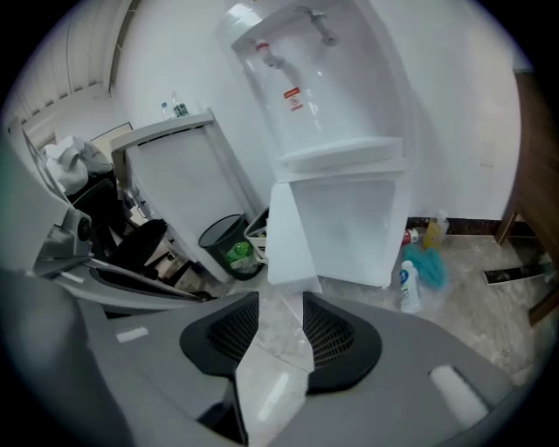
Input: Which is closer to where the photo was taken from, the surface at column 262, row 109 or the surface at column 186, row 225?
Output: The surface at column 262, row 109
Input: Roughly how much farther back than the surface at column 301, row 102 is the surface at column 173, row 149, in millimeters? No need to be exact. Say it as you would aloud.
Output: Two hundred forty-four millimetres
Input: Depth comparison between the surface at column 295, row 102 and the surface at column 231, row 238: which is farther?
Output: The surface at column 231, row 238
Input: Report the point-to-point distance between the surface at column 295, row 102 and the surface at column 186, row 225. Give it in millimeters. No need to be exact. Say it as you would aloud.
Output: Six hundred one millimetres
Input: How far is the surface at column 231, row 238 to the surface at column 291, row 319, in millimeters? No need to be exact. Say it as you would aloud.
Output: Three hundred ninety-six millimetres
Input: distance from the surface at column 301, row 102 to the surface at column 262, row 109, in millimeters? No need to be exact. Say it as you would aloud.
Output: Seventy-nine millimetres
